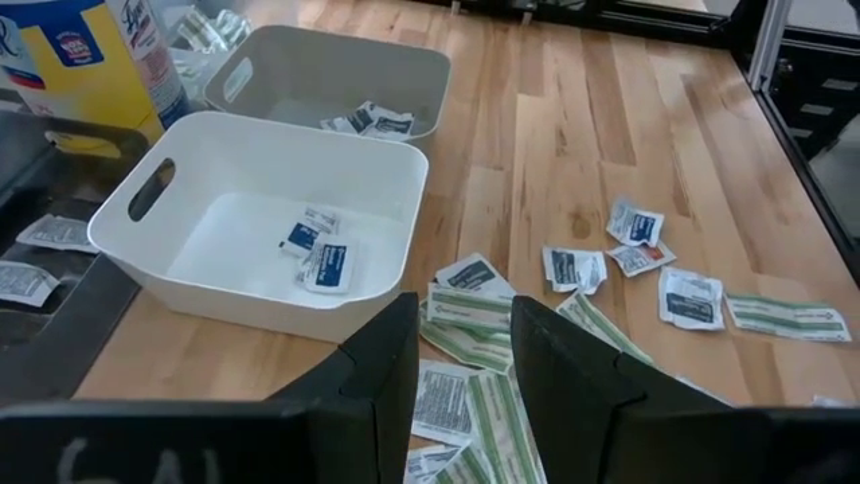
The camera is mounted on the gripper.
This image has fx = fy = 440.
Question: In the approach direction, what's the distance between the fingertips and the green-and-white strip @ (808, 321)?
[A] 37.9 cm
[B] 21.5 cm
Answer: B

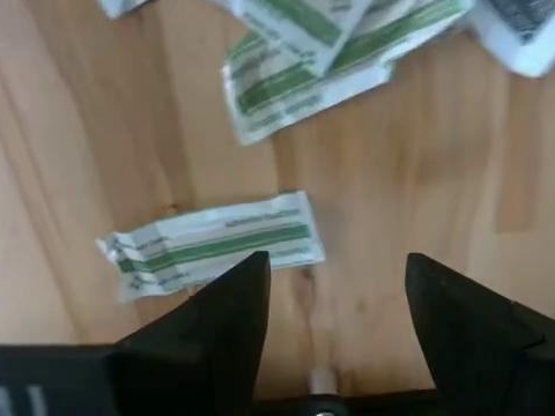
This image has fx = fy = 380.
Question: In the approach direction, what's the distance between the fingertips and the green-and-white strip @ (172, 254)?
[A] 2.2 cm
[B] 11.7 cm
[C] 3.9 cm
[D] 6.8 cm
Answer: C

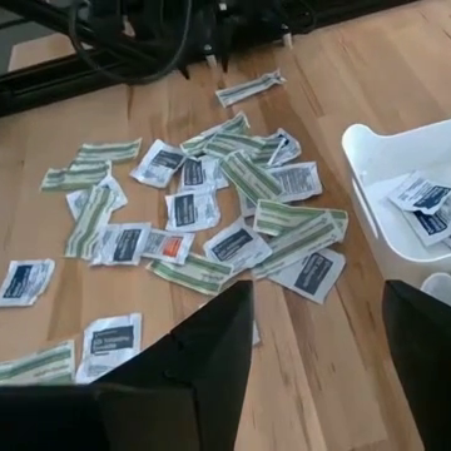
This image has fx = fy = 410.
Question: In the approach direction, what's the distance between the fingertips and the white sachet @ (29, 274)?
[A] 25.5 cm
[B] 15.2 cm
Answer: A

